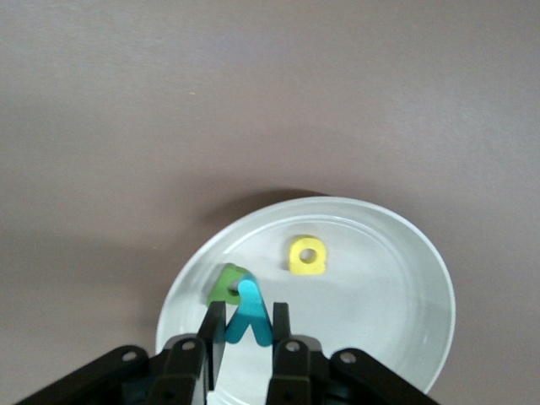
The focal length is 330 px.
Q: What's the 3D distance the spot at pixel (101, 186) to the beige plate at (380, 278)? I need it in inches.
A: 7.6
Q: What's the 3D distance the spot at pixel (399, 72) to the spot at pixel (434, 219)? I need it in inches.
A: 4.1
Q: What's the 3D distance the spot at pixel (59, 119) to the spot at pixel (131, 179)? I need it in inches.
A: 2.0
